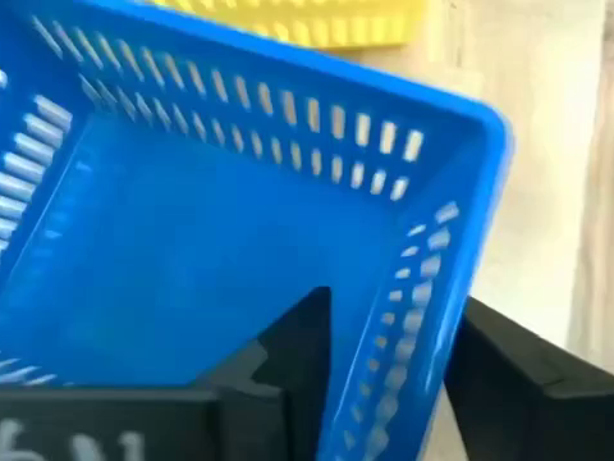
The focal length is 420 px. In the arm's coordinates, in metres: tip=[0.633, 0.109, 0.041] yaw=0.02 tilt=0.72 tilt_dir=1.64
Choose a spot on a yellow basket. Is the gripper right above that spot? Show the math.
Yellow basket: pixel (306, 23)
Spot straight below the gripper: (380, 319)
Error right in the picture ≈ -0.027 m
Error up in the picture ≈ 0.114 m
Picture right, in the arm's axes = (cos(yaw), sin(yaw)) = (cos(0.02), sin(0.02)) = (1.000, 0.020)
Picture up, in the arm's axes = (-sin(yaw), cos(yaw)) = (-0.020, 1.000)
Move = error right * picture right + error up * picture up = -0.027 * (1.000, 0.020) + 0.114 * (-0.020, 1.000) = (-0.029, 0.113) m
Goal = tip + move = (0.633, 0.109) + (-0.029, 0.113) = (0.604, 0.222) m
Distance to move = sqrt((-0.029)^2 + 0.113^2) = 0.117 m
Lined up (within 0.02 m)? 0.117 >= 0.02, so no
